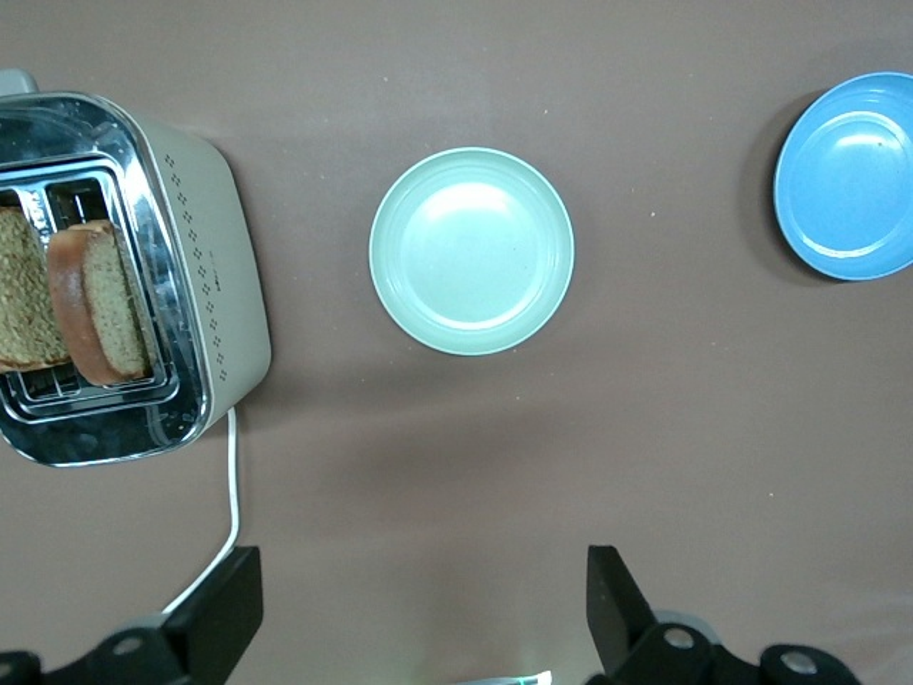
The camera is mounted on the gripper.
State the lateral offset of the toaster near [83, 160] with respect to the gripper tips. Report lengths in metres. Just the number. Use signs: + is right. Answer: -0.231
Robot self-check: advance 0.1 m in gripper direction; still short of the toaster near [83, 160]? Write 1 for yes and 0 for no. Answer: 1
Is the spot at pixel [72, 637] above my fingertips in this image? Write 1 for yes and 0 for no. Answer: 0
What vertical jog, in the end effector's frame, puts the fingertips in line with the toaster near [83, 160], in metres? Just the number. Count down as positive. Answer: -0.165
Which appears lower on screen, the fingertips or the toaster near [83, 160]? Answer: the fingertips
